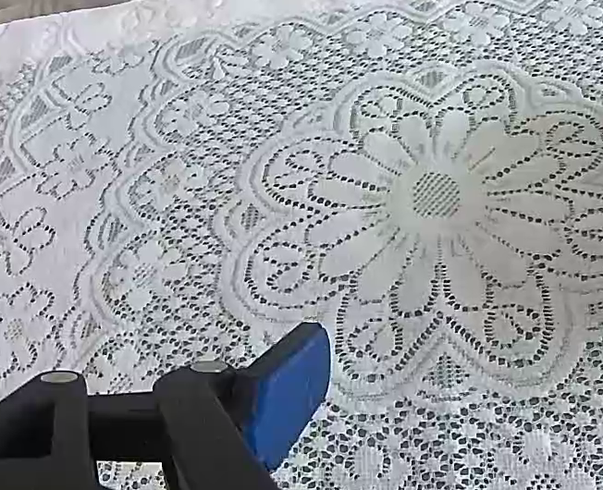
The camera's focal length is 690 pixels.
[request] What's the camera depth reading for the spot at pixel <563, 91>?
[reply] The depth is 16.5 in.
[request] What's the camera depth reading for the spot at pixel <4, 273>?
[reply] The depth is 17.4 in.
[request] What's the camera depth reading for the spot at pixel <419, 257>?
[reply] The depth is 14.4 in.
